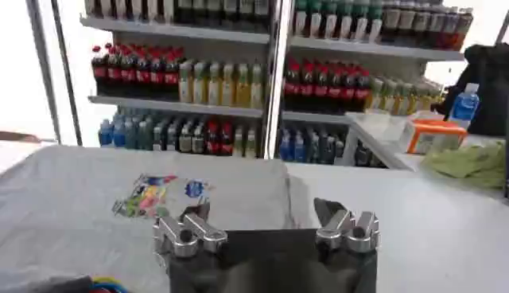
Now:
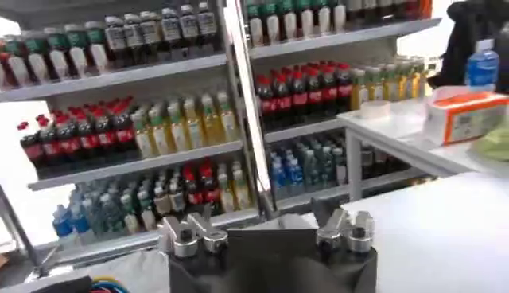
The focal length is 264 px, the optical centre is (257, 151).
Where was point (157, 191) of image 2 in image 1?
[183, 131]
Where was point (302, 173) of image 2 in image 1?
[304, 154]
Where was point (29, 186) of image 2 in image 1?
[89, 98]
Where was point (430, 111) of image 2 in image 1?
[406, 126]
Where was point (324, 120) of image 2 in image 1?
[335, 114]
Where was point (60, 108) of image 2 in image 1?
[123, 43]
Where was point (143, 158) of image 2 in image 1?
[180, 102]
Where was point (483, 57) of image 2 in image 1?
[467, 97]
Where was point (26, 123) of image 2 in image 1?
[99, 48]
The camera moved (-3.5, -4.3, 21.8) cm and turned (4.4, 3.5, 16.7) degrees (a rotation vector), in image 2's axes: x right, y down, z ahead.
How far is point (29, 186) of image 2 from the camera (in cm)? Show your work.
Same point in image 1: (89, 98)
Lens distortion: small
With the camera's turn undone = (89, 98) rotated by (-4.4, -3.5, -16.7) degrees = (61, 171)
Parallax in x = 61 − 29 = 32 px
Pixels from centre = 61 − 257 = -196 px
Depth = (focal length × move right − pixels from centre × move ahead) ÷ parallax = (264 × (-3.5) − (-196) × 21.8) ÷ 32 = (-924 − (-4272.8)) ÷ 32 = 3348.8 ÷ 32 = 104.7 cm
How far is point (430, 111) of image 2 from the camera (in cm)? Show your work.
Same point in image 1: (406, 126)
Lens distortion: small
With the camera's turn undone = (406, 126) rotated by (-4.4, -3.5, -16.7) degrees = (374, 109)
Parallax in x = 374 − 430 = -56 px
Pixels from centre = 374 − 257 = 117 px
Depth = (focal length × move right − pixels from centre × move ahead) ÷ parallax = (264 × (-3.5) − 117 × 21.8) ÷ (-56) = (-924 − 2550.6) ÷ (-56) = -3474.6 ÷ (-56) = 62.0 cm
